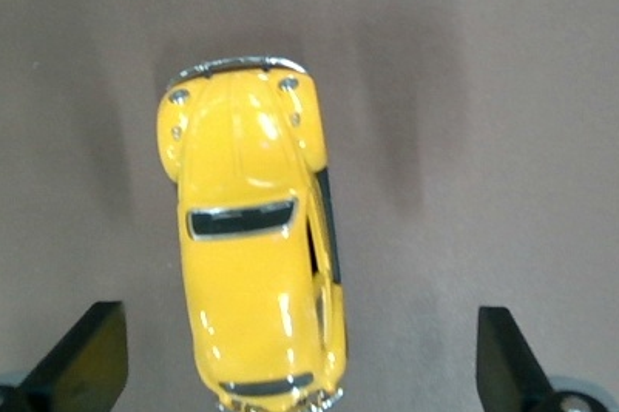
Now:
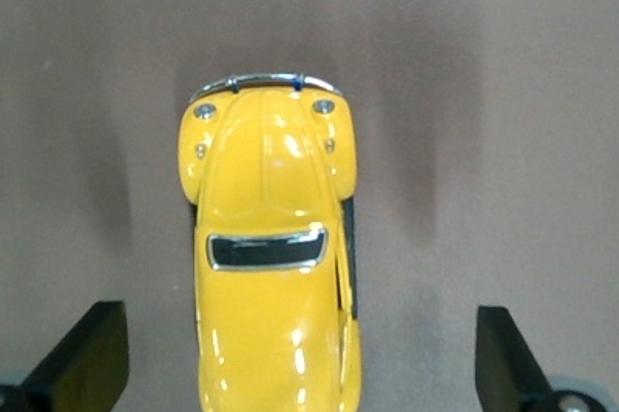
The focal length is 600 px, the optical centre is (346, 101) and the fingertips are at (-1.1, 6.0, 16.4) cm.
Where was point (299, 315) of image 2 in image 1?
[274, 277]
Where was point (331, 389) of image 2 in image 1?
[312, 347]
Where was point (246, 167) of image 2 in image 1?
[219, 145]
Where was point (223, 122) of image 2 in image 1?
[196, 105]
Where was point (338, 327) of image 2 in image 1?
[314, 288]
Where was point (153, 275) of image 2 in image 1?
[152, 255]
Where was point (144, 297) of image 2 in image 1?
[143, 276]
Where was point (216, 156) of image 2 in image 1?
[191, 137]
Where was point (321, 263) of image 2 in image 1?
[292, 228]
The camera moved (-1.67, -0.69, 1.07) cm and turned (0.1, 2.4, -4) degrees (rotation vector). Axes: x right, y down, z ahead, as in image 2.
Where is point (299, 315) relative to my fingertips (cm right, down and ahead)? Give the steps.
Same point in image 1: (274, 277)
Lens distortion: small
Without the rotation = (274, 277) rotated by (-0.1, -2.4, 4) degrees = (236, 273)
Parallax in x = 236 − 299 = -63 px
Pixels from centre = 236 − 346 = -110 px
Depth = (focal length × move right − pixels from centre × move ahead) ÷ parallax = (600 × (-1.67) − (-110) × 1.07) ÷ (-63) = (-1002 − (-117.7)) ÷ (-63) = -884.3 ÷ (-63) = 14.0 cm
Right of the camera = (x − centre x) × depth ÷ focal length = (299 − 346) × 14.0 ÷ 600 = -1.1 cm
Down from the camera = (y − centre y) × depth ÷ focal length = (315 − 101) × 14.0 ÷ 600 = 5.0 cm
Offset = (right, down, depth) − fingertips = (-1.1, 5.0, 14.0) − (-1.1, 6.0, 16.4) = (0.0, -1.0, -2.4) cm
Is that point where the fingertips would close? maybe
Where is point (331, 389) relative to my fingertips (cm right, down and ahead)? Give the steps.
Same point in image 1: (312, 347)
Lens distortion: small
Without the rotation = (312, 347) rotated by (-0.1, -2.4, 4) degrees = (269, 345)
Parallax in x = 269 − 331 = -62 px
Pixels from centre = 269 − 346 = -77 px
Depth = (focal length × move right − pixels from centre × move ahead) ÷ parallax = (600 × (-1.67) − (-77) × 1.07) ÷ (-62) = (-1002 − (-82.39)) ÷ (-62) = -919.61 ÷ (-62) = 14.8 cm
Right of the camera = (x − centre x) × depth ÷ focal length = (331 − 346) × 14.8 ÷ 600 = -0.4 cm
Down from the camera = (y − centre y) × depth ÷ focal length = (389 − 101) × 14.8 ÷ 600 = 7.1 cm
Offset = (right, down, depth) − fingertips = (-0.4, 7.1, 14.8) − (-1.1, 6.0, 16.4) = (0.7, 1.1, -1.6) cm
Is that point where the fingertips would close? maybe
